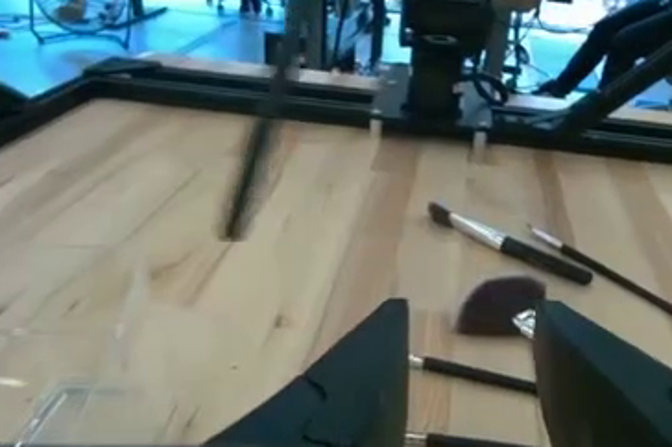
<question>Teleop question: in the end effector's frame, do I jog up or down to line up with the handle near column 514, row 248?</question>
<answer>Shift down.</answer>
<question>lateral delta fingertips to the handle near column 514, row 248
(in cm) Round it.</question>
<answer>Approximately 6cm to the right.</answer>
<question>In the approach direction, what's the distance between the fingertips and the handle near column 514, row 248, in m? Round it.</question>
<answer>Close to 0.31m.</answer>
